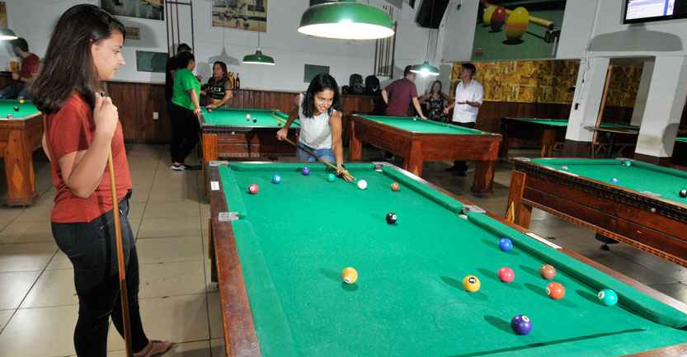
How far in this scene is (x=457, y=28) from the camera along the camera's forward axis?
858 cm

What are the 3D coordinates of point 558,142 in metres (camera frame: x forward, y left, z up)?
(7.42, -3.92, 0.66)

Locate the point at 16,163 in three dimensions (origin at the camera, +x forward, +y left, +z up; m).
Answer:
(3.62, 2.96, 0.13)

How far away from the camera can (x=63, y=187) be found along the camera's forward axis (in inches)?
49.8

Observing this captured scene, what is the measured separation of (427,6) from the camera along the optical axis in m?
8.51

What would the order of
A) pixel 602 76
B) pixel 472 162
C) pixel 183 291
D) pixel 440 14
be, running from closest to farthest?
pixel 183 291 < pixel 602 76 < pixel 472 162 < pixel 440 14

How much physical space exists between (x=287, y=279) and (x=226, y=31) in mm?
7160

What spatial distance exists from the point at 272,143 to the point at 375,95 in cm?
428

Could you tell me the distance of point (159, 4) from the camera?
699 centimetres

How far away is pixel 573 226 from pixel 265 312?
406 centimetres

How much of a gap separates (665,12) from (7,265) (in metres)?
6.71

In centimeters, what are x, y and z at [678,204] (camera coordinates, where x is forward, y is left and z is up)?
(217, -178, -14)

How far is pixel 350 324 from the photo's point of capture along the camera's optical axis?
3.43 feet

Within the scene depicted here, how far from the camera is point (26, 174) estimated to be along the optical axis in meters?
3.71

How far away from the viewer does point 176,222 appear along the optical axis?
3583mm

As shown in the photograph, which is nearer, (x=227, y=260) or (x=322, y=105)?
(x=227, y=260)

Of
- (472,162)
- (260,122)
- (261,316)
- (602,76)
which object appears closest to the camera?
(261,316)

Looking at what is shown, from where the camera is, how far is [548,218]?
436 cm

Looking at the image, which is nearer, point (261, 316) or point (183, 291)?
point (261, 316)

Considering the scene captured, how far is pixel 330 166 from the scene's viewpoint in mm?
2788

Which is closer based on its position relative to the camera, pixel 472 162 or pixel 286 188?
pixel 286 188

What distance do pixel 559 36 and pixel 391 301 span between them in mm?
6512

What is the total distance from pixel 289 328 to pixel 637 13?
595cm
